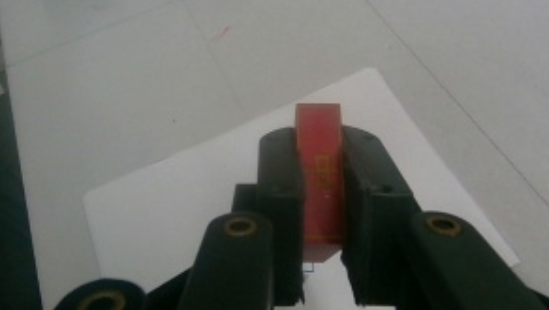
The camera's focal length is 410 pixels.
Give me the range from the camera to the red block seen at x=318, y=175.

~3.7 inches

please estimate depth for pixel x=482, y=263

~2.4 inches

Does pixel x=401, y=31 or pixel x=397, y=279 sit farther from the camera?

pixel x=401, y=31

Give the depth of pixel x=290, y=175 relative to the camera.

~3.3 inches

Tell me the distance from the camera to pixel x=314, y=237.

~3.5 inches

Camera distance of pixel x=519, y=113?

~7.3 inches

Pixel x=59, y=273 is how far from the camera?

~6.7 inches

